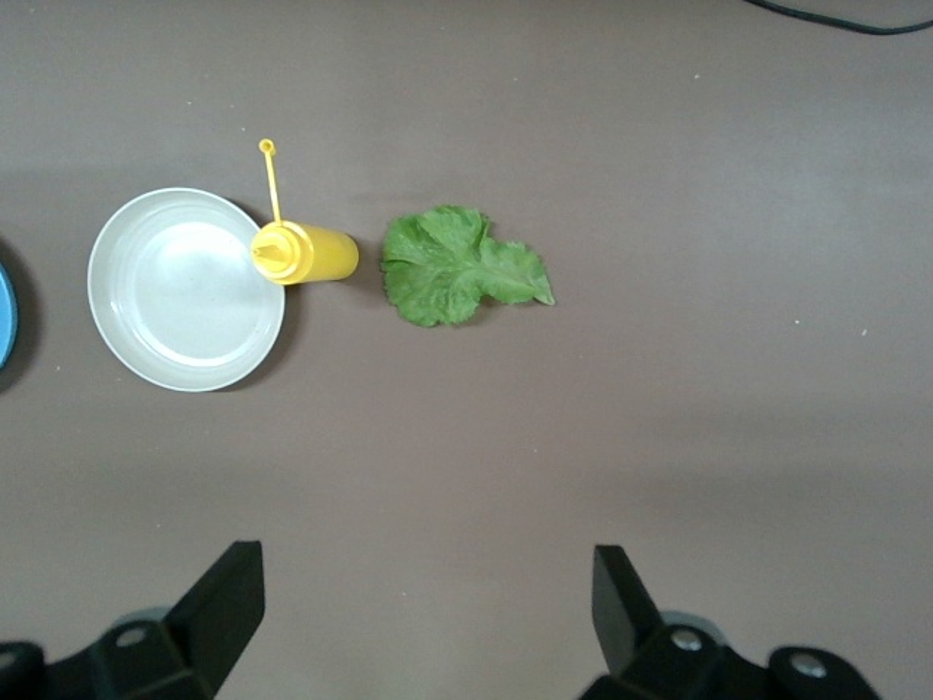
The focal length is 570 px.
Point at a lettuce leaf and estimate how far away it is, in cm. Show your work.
Location: (445, 263)
Endpoints: (384, 278), (528, 248)
Apparent span = √((528 − 384)² + (278 − 248)²) = 147 px
Real span ≈ 14.3 cm
Distance = focal length × real span / apparent span = 570 × 14.3 / 147 = 55.4 cm
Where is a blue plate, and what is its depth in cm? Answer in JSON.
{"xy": [8, 302], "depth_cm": 56.0}
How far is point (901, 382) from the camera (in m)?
0.545
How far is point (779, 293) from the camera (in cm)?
54.0
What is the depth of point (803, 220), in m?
0.530
